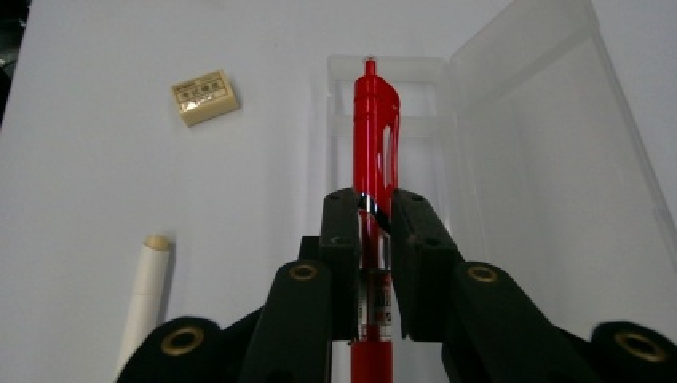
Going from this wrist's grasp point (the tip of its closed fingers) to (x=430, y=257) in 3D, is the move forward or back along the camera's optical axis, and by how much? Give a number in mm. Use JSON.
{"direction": "back", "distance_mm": 42}

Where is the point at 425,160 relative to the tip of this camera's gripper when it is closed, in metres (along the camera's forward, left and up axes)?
(0.087, -0.042, 0.027)

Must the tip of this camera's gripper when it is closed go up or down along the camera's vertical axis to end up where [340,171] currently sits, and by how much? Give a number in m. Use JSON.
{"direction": "up", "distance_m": 0.020}

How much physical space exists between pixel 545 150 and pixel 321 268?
116mm

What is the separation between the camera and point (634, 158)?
106 mm

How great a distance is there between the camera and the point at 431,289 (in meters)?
0.071

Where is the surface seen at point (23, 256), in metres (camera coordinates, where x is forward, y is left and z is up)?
(0.172, 0.157, -0.032)

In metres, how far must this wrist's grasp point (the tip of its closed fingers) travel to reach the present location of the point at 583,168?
0.081

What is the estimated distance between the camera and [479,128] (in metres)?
0.180

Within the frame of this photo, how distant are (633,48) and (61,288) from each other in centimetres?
37.5

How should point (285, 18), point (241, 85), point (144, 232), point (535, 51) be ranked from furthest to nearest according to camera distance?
1. point (285, 18)
2. point (241, 85)
3. point (144, 232)
4. point (535, 51)

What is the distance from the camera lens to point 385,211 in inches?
3.80

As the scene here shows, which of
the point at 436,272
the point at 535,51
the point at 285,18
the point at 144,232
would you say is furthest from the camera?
the point at 285,18

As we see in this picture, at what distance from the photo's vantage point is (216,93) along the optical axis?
196 mm

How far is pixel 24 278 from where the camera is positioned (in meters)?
0.168

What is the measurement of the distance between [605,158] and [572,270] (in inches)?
1.57

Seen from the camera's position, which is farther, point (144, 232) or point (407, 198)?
point (144, 232)

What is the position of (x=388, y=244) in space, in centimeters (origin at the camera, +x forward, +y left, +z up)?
(9.5, -1.4, -1.4)

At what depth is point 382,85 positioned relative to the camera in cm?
10.4

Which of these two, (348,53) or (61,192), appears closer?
(61,192)

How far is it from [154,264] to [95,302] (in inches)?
1.43

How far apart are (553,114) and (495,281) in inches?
4.03

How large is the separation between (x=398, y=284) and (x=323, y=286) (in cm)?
2.5

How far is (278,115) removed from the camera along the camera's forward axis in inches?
8.17

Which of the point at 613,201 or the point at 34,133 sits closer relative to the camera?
the point at 613,201

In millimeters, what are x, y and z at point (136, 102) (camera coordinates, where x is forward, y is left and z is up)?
(208, 121, 54)

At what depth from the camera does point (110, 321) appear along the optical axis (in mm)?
163
